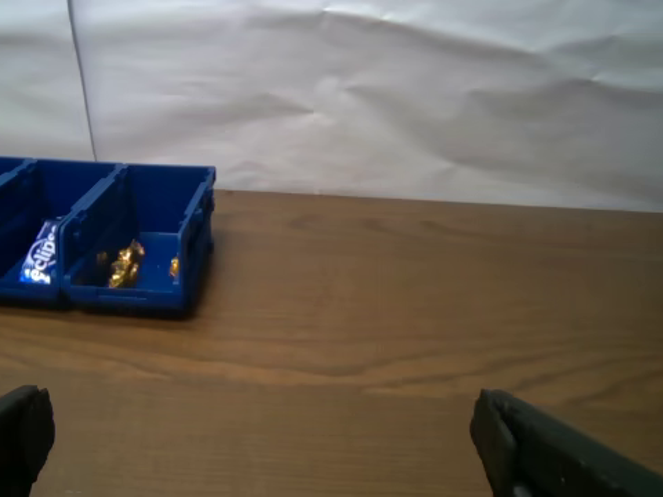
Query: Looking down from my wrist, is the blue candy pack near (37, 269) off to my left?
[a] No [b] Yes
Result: [b]
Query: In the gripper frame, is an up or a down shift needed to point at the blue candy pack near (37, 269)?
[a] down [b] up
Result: [a]
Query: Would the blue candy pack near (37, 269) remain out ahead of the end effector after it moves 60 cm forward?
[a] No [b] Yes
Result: [a]
